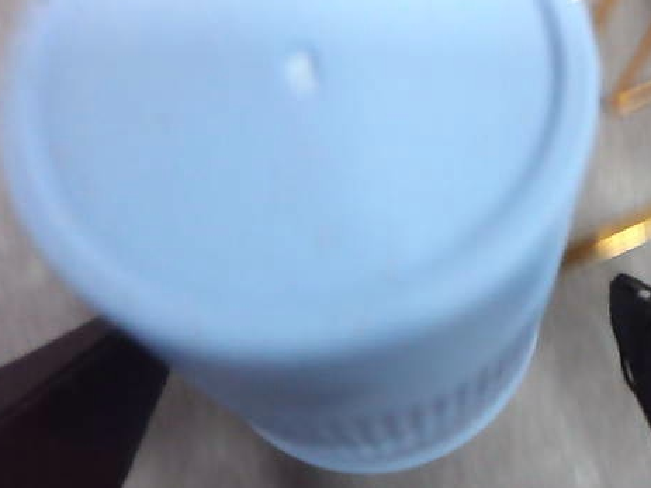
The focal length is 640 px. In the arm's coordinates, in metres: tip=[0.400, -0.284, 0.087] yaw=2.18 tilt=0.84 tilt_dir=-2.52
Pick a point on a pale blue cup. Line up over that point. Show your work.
Pale blue cup: pixel (300, 94)
Where the gripper would land: (396, 298)
Error right in the picture ≈ -0.010 m
Error up in the picture ≈ 0.002 m
Picture right, in the arm's axes = (cos(yaw), sin(yaw)) = (cos(2.18), sin(2.18)) = (-0.572, 0.820)
Picture up, in the arm's axes = (-sin(yaw), cos(yaw)) = (-0.820, -0.572)
Move = error right * picture right + error up * picture up = -0.010 * (-0.572, 0.820) + 0.002 * (-0.820, -0.572) = (0.004, -0.009) m
New position = tip + move = (0.400, -0.284) + (0.004, -0.009) = (0.404, -0.293) m
Length of the move = sqrt(0.004^2 + (-0.009)^2) = 0.010 m
Lined up before the move (within 0.02 m)? 0.010 < 0.02, so yes
